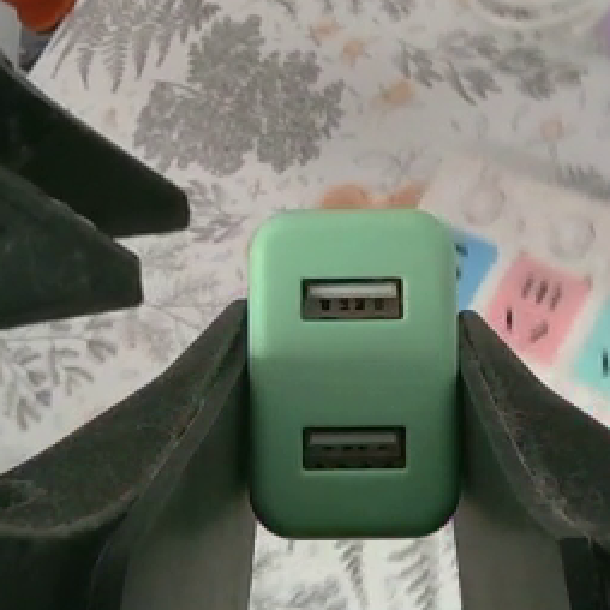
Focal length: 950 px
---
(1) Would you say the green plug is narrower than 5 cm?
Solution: Yes.
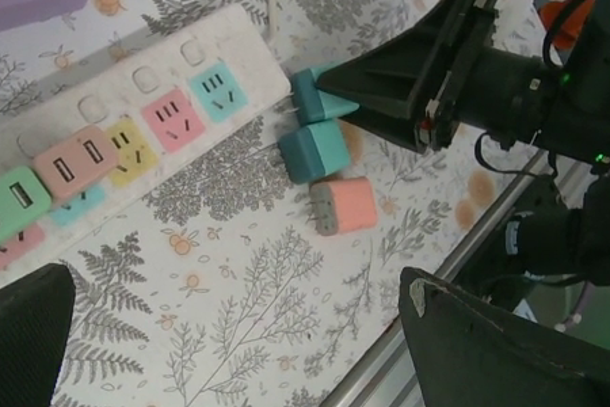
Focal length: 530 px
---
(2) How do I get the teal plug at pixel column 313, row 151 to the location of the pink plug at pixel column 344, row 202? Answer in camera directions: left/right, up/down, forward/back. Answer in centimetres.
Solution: Right: 2.5 cm, down: 3.9 cm and forward: 0.6 cm.
